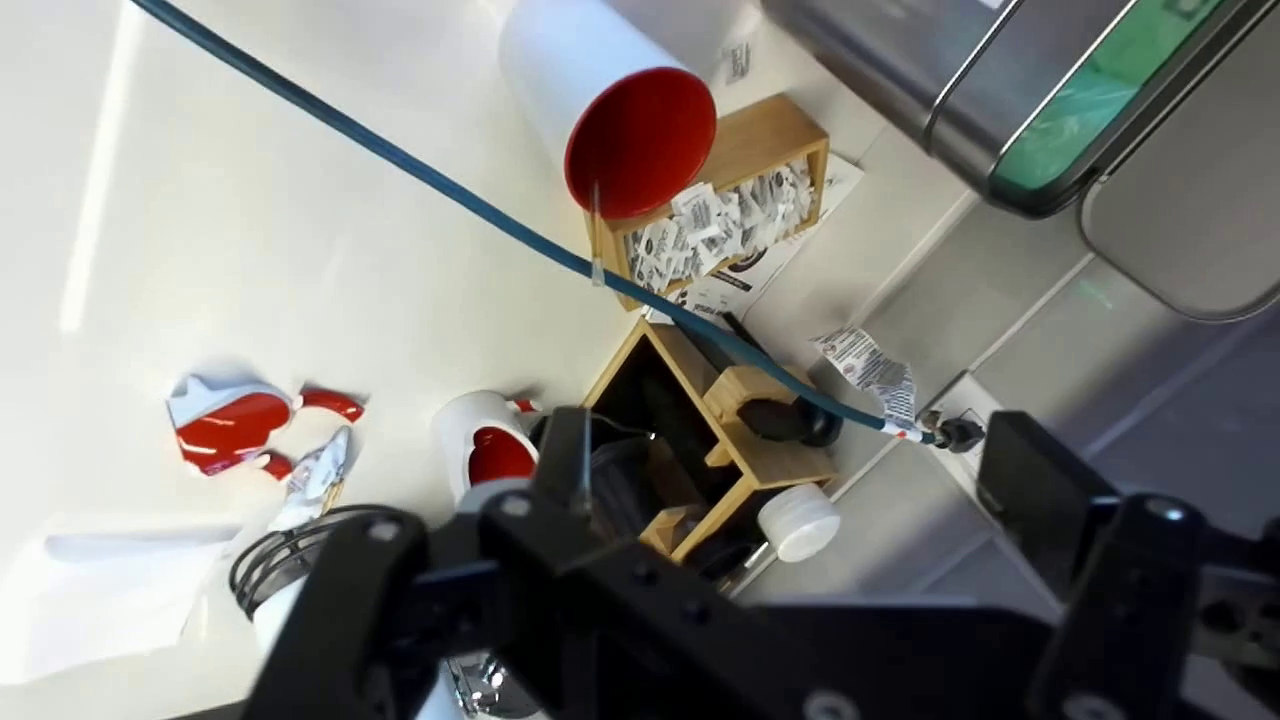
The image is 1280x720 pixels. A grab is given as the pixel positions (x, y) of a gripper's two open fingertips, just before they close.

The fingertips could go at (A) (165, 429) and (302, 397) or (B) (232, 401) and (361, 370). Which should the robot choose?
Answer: A

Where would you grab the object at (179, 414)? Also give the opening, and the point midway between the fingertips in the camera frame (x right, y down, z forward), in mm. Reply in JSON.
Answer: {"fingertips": [[162, 424], [303, 396]], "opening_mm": 90, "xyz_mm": [-293, 34, 527]}

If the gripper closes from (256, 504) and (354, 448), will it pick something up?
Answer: Yes

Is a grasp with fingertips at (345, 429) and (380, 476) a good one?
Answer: No

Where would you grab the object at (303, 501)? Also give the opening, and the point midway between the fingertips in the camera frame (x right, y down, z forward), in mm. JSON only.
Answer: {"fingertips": [[286, 465], [350, 475]], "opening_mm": 59, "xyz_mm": [-270, 90, 610]}

